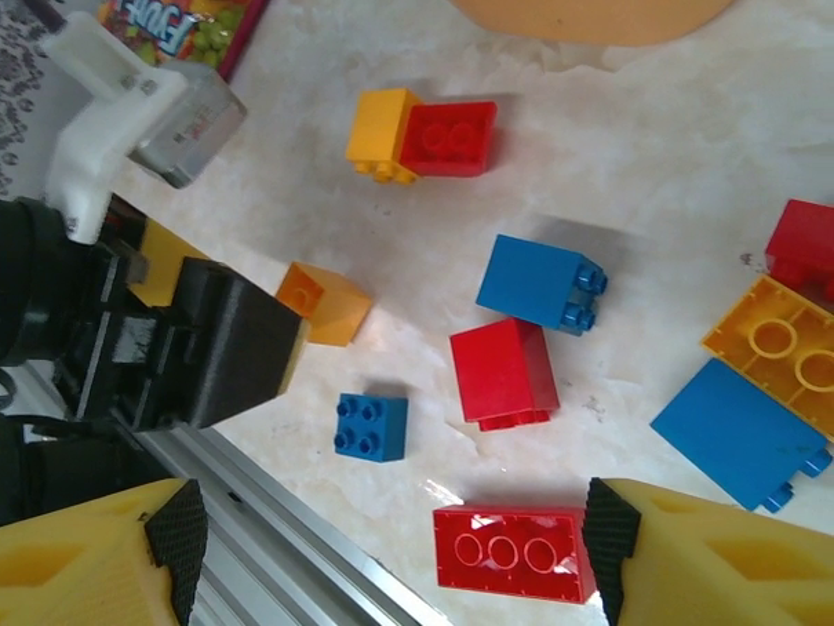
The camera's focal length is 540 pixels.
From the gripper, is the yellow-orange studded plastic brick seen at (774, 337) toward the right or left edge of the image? right
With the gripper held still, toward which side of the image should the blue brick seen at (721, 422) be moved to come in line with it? left
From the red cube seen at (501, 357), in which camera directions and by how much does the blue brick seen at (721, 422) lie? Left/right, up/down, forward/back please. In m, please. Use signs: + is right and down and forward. (+0.062, +0.016, -0.049)
